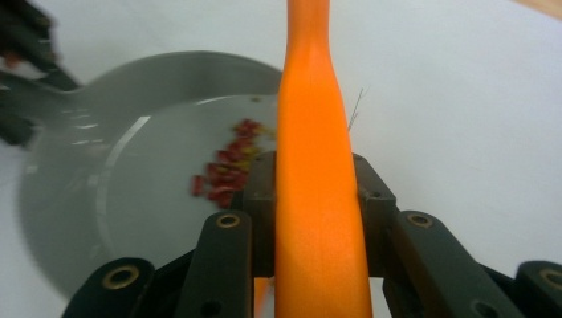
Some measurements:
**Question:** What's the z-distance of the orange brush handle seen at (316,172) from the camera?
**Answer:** Approximately 3.3in.

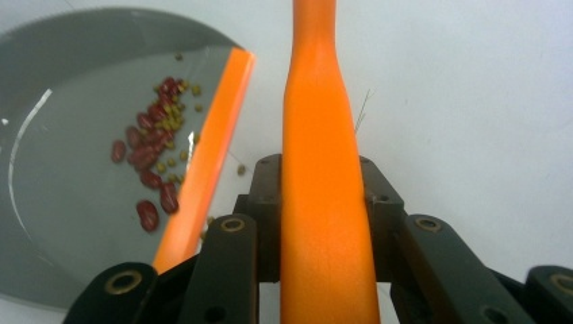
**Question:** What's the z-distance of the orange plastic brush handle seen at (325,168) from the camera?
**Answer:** Approximately 3.3in.

